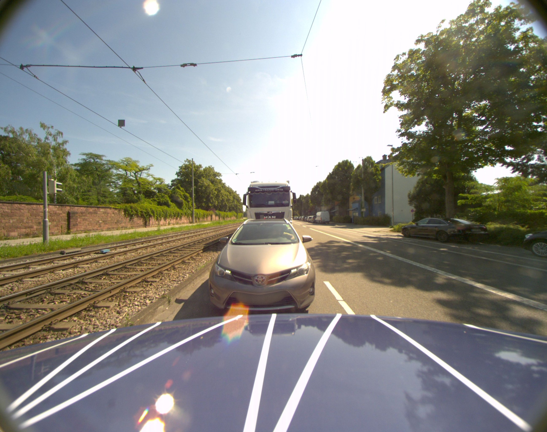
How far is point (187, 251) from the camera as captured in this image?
31.3ft

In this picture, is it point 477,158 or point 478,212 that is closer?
point 477,158

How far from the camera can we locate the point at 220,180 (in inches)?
2384

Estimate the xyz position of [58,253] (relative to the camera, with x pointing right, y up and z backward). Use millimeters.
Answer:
(-8788, -1422, -7809)

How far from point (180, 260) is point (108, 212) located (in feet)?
46.9

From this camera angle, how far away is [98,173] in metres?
52.7

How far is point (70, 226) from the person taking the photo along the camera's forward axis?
13511 mm

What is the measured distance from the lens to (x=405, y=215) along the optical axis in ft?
101

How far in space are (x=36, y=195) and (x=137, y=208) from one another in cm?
1842

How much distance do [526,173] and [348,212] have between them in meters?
27.1

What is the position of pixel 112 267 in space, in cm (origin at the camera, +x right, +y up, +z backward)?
(-546, -167, -648)

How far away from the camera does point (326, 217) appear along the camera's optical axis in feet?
132

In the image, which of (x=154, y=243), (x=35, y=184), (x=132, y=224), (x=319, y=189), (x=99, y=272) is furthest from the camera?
(x=319, y=189)

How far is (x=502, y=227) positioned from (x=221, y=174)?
6244 cm

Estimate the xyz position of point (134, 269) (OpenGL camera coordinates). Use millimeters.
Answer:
(-4583, -1687, -6298)

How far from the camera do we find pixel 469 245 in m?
10.7

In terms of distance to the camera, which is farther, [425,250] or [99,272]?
[425,250]

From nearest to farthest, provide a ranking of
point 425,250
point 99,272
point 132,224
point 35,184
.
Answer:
point 99,272, point 425,250, point 132,224, point 35,184

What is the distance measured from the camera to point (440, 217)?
19.4 meters

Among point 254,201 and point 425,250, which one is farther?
point 254,201

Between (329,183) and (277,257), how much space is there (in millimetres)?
41637

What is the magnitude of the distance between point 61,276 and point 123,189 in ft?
136

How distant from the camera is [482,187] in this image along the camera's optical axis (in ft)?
50.8
